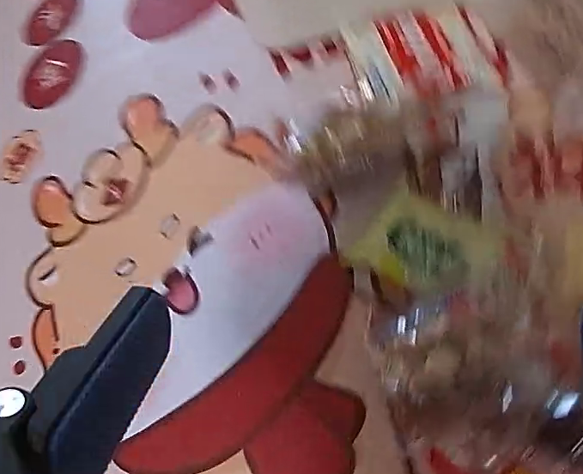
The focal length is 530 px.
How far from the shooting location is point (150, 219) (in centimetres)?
26.5

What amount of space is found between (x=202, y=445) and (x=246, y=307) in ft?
0.216

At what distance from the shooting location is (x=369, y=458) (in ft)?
0.661

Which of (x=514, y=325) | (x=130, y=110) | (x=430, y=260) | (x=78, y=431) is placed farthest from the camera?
(x=130, y=110)

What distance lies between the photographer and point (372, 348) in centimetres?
21.9

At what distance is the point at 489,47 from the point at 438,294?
0.154 meters

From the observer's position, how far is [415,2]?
0.272 metres

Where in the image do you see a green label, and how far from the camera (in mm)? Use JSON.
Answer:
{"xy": [425, 246], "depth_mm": 211}

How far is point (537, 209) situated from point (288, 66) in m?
0.157

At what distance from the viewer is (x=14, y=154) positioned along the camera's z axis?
304 mm

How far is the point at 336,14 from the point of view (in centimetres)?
26.8

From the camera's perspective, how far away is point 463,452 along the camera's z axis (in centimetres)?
19.2

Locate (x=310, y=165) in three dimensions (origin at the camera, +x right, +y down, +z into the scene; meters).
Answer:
(0.008, -0.031, 0.231)

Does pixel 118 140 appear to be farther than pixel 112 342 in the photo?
Yes

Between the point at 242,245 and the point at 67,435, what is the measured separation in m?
0.177

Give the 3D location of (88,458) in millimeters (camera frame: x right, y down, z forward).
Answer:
(-35, 38, 80)

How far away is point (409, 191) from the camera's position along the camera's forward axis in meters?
0.219

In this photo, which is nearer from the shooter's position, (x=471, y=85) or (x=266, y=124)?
(x=471, y=85)
